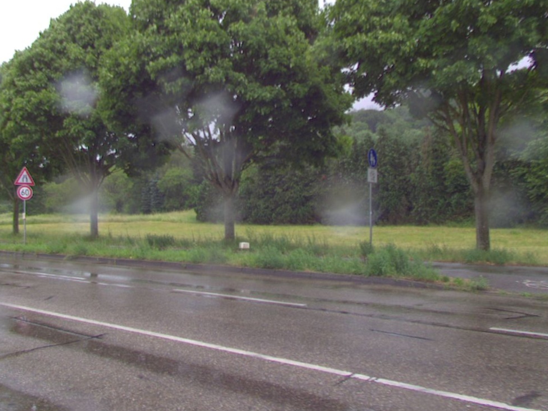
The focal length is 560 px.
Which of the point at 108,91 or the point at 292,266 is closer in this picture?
the point at 292,266

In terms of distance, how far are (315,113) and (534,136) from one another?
275 inches

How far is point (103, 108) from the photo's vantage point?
21.6 meters

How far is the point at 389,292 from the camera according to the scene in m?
12.3

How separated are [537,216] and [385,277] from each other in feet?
113

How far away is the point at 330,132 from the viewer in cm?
2075

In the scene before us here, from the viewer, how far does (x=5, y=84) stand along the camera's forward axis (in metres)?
26.4

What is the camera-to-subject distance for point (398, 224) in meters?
49.9

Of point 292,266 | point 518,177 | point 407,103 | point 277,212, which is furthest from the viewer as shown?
point 277,212

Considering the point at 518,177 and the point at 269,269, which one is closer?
the point at 269,269

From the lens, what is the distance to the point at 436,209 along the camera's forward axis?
158 ft

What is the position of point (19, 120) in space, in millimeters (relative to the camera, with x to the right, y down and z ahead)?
(-11652, -3775, 24706)

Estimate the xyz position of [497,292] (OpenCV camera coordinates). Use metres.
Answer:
(4.20, 1.60, 11.12)

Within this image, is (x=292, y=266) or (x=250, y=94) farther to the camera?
(x=250, y=94)

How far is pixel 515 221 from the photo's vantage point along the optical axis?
43087mm

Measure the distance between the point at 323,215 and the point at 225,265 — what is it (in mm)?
40390

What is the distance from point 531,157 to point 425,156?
1042 centimetres

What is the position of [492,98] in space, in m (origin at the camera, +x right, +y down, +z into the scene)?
(5.87, -2.83, 15.83)

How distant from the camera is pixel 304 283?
43.3 ft

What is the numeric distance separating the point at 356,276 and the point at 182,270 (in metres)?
5.15

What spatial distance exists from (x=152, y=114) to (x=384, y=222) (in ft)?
109

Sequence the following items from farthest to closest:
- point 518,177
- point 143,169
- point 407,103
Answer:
point 518,177 → point 143,169 → point 407,103

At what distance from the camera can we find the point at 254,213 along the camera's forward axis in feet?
194
